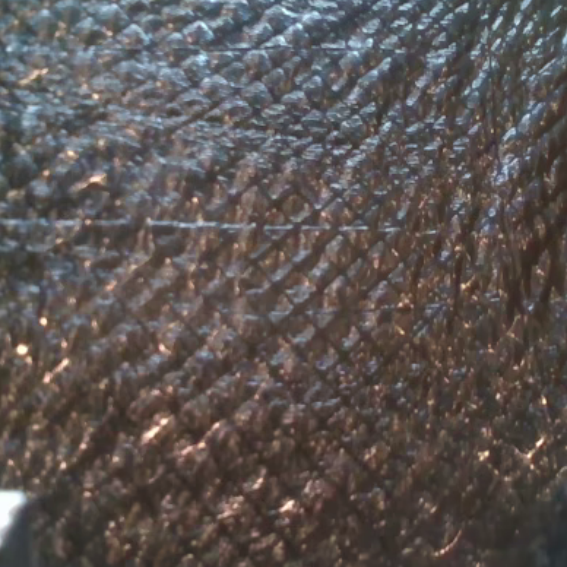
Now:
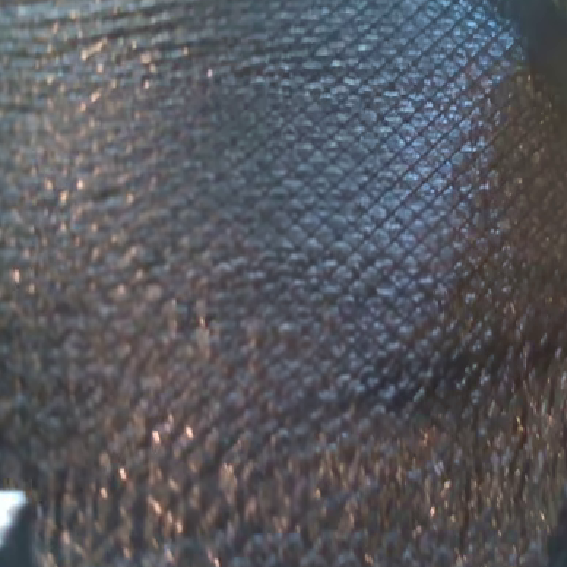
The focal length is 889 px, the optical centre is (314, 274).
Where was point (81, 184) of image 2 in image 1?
out of view
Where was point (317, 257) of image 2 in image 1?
out of view
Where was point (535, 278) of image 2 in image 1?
out of view
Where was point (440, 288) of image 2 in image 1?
out of view
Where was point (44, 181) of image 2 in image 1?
out of view
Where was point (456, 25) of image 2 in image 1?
out of view
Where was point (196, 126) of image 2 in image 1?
out of view
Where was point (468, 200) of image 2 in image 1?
out of view
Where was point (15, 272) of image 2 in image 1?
out of view
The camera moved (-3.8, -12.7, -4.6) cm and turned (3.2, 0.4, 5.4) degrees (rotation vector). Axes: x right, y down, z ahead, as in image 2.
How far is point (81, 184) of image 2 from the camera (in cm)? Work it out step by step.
Same point in image 1: out of view, so can't triangulate
Depth ≈ 35.3 cm
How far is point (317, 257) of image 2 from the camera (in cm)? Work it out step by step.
Same point in image 1: out of view, so can't triangulate
Depth ≈ 36.5 cm
